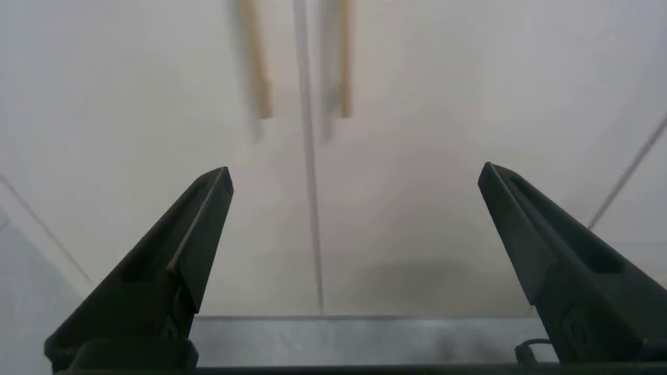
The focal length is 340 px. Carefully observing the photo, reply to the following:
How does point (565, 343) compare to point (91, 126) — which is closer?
point (565, 343)

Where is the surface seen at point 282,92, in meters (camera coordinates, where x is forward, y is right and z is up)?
(0.338, -0.049, 0.098)

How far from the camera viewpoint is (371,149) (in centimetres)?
38.7

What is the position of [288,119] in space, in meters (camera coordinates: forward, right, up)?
(0.360, -0.046, 0.075)

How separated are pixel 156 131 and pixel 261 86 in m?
0.14

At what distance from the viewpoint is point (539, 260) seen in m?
0.09

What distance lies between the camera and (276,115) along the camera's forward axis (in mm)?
356

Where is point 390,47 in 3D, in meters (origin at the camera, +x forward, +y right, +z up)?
(0.308, 0.053, 0.130)

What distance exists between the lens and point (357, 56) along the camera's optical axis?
1.029ft

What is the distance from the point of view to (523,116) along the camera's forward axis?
358mm

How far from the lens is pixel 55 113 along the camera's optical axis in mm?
353

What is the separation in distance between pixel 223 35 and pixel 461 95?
0.769ft

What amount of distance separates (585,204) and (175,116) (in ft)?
1.72

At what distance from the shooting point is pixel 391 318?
78.7 cm

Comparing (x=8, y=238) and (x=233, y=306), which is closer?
(x=8, y=238)

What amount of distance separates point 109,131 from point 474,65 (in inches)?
15.23

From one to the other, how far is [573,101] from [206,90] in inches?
14.80

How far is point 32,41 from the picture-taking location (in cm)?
30.4

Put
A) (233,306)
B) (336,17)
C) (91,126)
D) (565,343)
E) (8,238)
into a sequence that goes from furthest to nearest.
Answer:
(233,306)
(8,238)
(91,126)
(336,17)
(565,343)

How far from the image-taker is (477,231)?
0.49 metres

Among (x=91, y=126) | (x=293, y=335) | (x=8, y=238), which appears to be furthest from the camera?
(x=293, y=335)

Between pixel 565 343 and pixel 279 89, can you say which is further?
pixel 279 89

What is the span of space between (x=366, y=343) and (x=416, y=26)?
2.184ft
